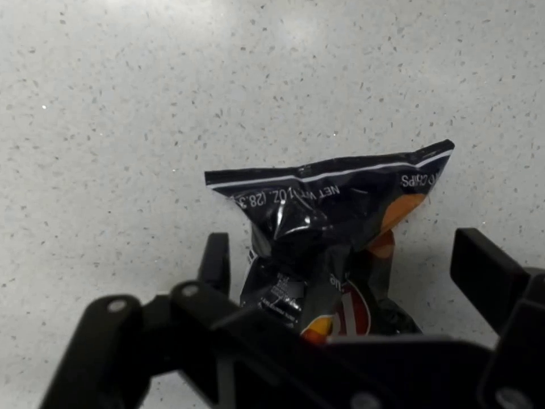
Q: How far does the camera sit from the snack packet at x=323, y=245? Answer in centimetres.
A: 19.5
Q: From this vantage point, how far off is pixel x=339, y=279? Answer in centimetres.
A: 19.5
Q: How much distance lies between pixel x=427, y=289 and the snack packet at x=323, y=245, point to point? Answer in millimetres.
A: 115
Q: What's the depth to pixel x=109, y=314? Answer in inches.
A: 4.0
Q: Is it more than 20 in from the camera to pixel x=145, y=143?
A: No
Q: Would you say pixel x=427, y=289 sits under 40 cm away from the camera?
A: Yes
